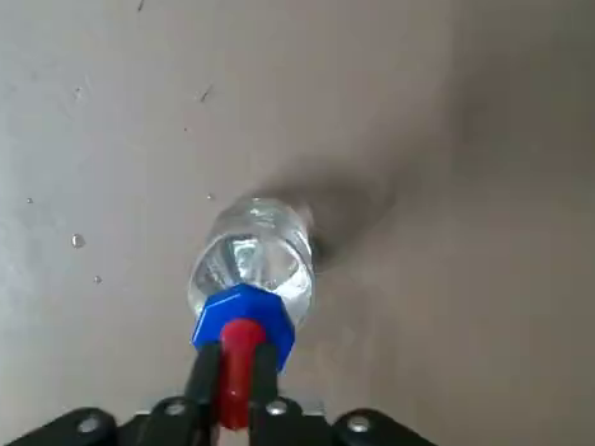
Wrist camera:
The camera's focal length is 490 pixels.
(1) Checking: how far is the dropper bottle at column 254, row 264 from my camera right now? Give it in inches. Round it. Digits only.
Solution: 8
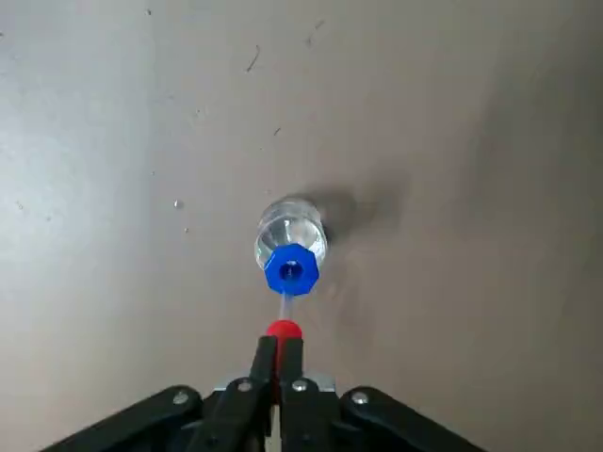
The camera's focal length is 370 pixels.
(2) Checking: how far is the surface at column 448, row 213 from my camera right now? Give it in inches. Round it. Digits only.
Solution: 14
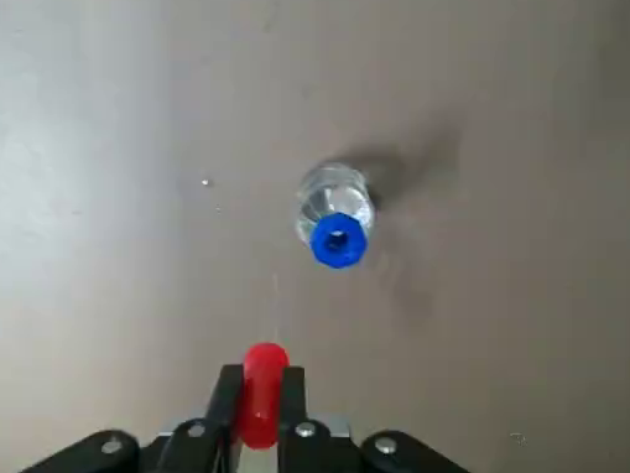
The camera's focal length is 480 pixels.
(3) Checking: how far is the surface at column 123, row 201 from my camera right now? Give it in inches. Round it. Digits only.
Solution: 16
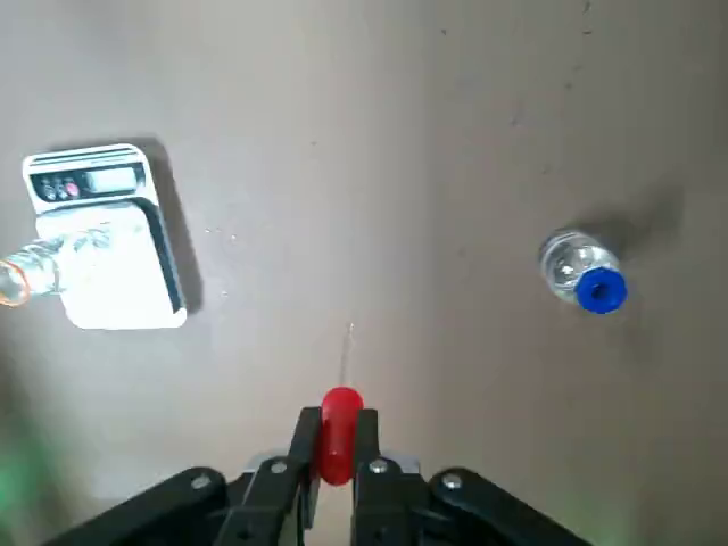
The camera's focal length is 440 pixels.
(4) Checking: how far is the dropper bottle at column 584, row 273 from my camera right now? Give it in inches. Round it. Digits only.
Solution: 14
